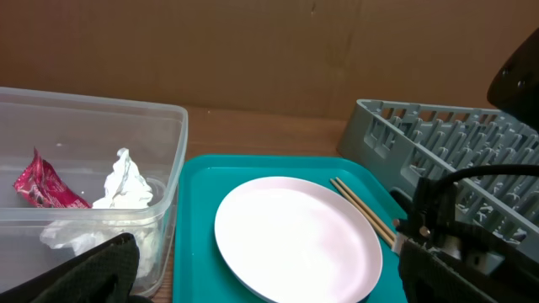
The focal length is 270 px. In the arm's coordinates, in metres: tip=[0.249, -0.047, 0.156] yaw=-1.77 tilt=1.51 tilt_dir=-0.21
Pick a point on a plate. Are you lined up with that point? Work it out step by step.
Plate: at (298, 243)
Spot straight below the gripper: below the picture
Gap right in the picture ≈ 0.066 m
Gap up in the picture ≈ 0.152 m
Picture right, in the arm's axes = (cos(yaw), sin(yaw)) = (cos(-1.77), sin(-1.77)) = (-0.198, -0.980)
Picture up, in the arm's axes = (-sin(yaw), cos(yaw)) = (0.980, -0.198)
Move = gap right · picture right + gap up · picture up = 0.066 · (-0.198, -0.980) + 0.152 · (0.980, -0.198) = (0.136, -0.095) m
New position = tip + move = (0.249, -0.047) + (0.136, -0.095) = (0.385, -0.142) m
Length of the move = √(0.136² + (-0.095)²) = 0.166 m
Lined up (within 0.02 m)? 0.166 ≥ 0.02, so no
